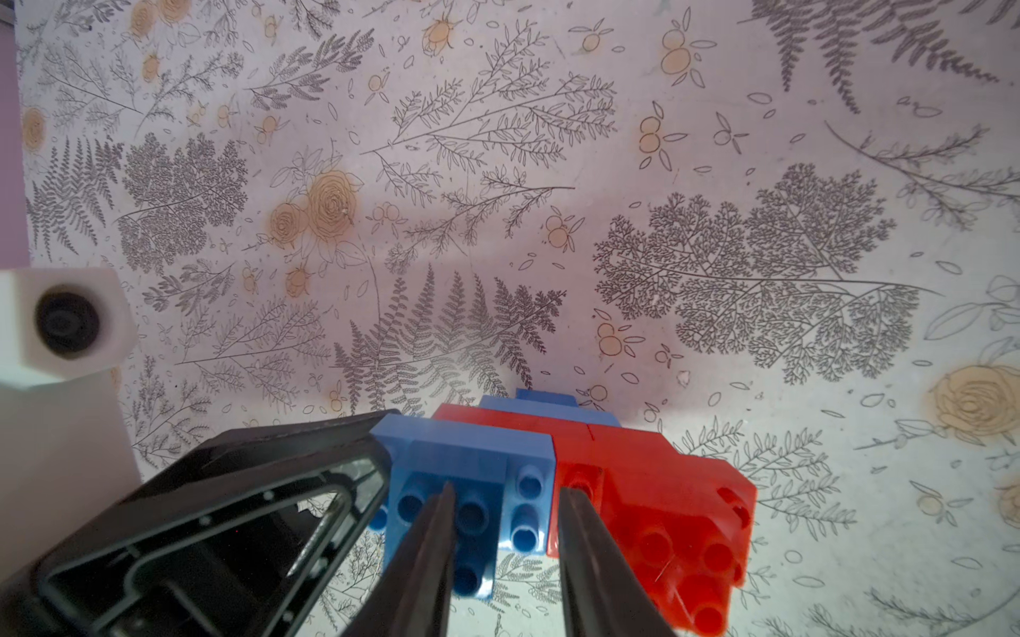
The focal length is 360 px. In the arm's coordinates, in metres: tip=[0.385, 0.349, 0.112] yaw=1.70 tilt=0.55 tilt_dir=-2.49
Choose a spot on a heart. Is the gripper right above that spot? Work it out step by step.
Heart: pixel (651, 496)
Where the gripper would land: (530, 501)
Offset right in the image ≈ 0.034 m
Offset up in the image ≈ 0.003 m
Image right, in the arm's axes = (cos(yaw), sin(yaw)) = (cos(1.70), sin(1.70)) = (-0.129, 0.992)
Image up, in the arm's axes = (-sin(yaw), cos(yaw)) = (-0.992, -0.129)
Move = offset right · image right + offset up · image up = 0.034 · (-0.129, 0.992) + 0.003 · (-0.992, -0.129) = (-0.007, 0.033) m
Goal = tip + move = (0.385, 0.349) + (-0.007, 0.033) = (0.378, 0.382) m
Distance to move = √((-0.007)² + 0.033²) = 0.034 m
Lined up (within 0.02 m)? 0.034 ≥ 0.02, so no
